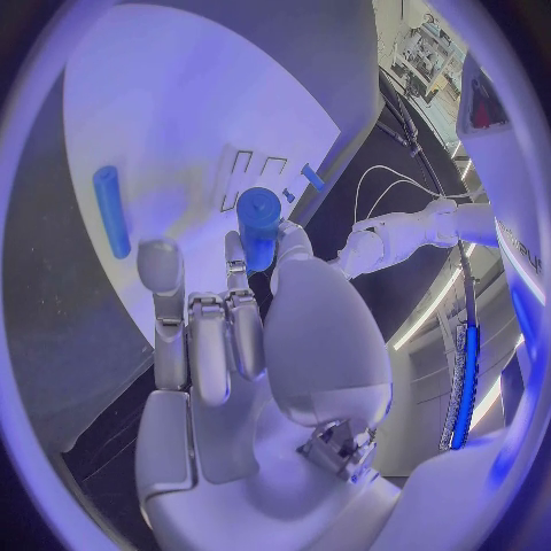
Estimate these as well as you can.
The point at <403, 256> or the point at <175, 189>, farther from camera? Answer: I'd go with the point at <403, 256>.
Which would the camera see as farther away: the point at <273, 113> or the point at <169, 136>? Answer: I think the point at <273, 113>.
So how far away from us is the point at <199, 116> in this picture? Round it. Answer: I'd estimate 7 centimetres.
